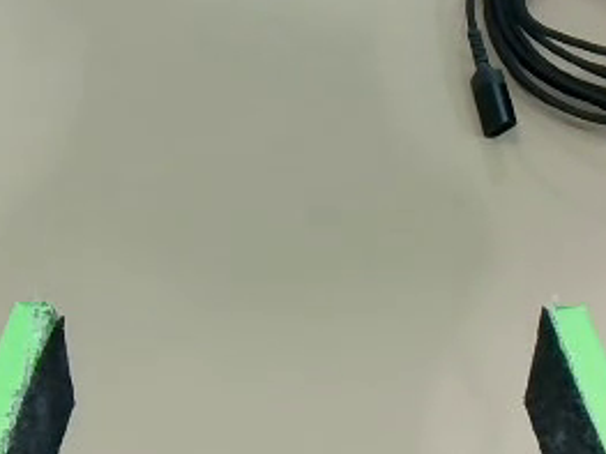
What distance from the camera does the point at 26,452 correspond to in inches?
4.20

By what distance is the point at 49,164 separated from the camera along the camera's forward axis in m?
0.35

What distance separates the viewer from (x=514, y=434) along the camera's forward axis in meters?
0.34

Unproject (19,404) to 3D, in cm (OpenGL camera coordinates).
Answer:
(-3.8, -2.5, -10.6)

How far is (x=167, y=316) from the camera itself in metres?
0.33

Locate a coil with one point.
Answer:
[579, 31]

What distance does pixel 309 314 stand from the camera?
1.128ft

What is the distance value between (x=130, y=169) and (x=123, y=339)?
7.7 cm

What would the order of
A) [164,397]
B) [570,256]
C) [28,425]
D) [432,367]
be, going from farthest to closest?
1. [570,256]
2. [432,367]
3. [164,397]
4. [28,425]

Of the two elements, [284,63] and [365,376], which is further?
[284,63]

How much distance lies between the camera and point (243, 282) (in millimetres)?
344

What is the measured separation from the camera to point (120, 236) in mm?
343

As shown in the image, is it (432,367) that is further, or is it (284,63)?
(284,63)

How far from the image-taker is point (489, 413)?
1.109ft

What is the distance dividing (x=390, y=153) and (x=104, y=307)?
0.480 feet

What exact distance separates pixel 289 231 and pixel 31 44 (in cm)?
15.2

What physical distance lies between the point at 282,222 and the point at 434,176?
75mm

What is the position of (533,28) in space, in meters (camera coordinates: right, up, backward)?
(0.115, 0.096, -0.394)
